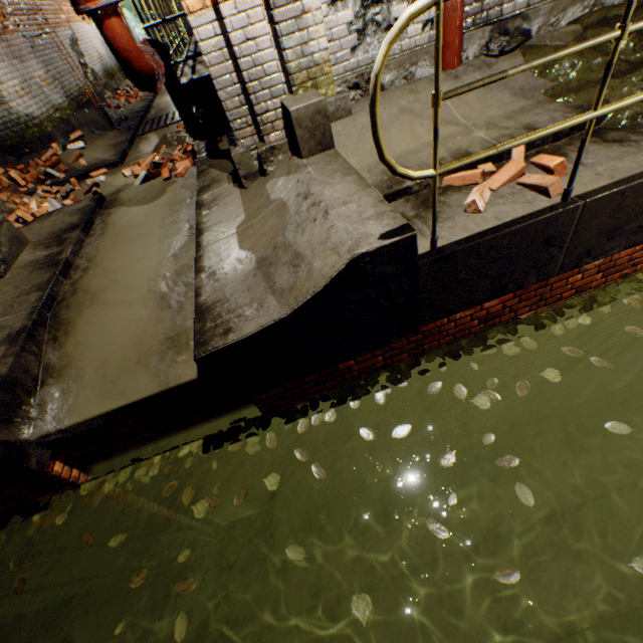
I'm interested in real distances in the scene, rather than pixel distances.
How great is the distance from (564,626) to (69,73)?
51.7ft

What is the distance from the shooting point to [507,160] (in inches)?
111

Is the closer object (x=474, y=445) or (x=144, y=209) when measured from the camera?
(x=144, y=209)

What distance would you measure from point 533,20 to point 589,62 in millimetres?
773

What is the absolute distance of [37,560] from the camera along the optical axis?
3975 mm

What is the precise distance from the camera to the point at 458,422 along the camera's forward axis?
4574mm

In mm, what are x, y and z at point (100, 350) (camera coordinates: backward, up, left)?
(-2986, -266, 2048)

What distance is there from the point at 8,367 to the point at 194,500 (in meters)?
2.89

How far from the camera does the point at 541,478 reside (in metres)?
5.17

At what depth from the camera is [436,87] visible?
5.16ft

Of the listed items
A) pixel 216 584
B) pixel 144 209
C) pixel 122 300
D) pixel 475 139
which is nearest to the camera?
pixel 475 139

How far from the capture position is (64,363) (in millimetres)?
2984

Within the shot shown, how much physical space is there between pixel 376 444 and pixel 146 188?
210 inches

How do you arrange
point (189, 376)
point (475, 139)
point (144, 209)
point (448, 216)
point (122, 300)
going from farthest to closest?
point (144, 209)
point (122, 300)
point (475, 139)
point (189, 376)
point (448, 216)

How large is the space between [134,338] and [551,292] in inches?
154

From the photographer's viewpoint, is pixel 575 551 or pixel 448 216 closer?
pixel 448 216

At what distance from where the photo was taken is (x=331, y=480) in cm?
480

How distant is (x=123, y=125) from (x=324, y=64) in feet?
26.8

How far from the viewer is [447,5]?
303 cm

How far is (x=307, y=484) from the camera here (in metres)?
5.20

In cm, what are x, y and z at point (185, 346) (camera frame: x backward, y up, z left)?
(-285, -22, 121)

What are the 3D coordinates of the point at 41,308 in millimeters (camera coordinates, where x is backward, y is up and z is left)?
(-3238, 126, 2818)

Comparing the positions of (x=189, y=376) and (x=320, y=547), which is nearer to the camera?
(x=189, y=376)
